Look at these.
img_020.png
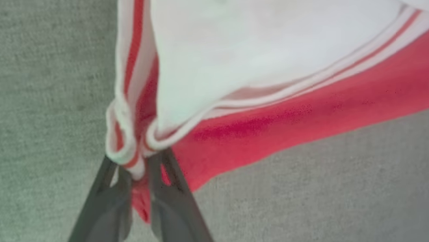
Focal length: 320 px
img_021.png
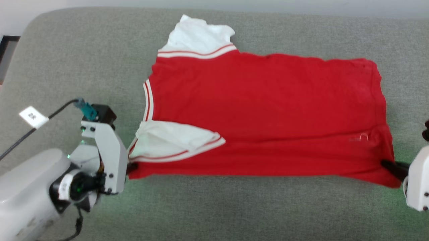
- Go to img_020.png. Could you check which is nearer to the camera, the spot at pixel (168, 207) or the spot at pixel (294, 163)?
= spot at pixel (168, 207)
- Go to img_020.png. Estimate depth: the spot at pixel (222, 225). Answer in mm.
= 154
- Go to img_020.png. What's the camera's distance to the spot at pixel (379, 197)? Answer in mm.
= 195
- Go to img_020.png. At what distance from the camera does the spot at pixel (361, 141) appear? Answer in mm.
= 168
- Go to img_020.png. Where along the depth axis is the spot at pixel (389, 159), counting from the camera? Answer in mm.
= 185
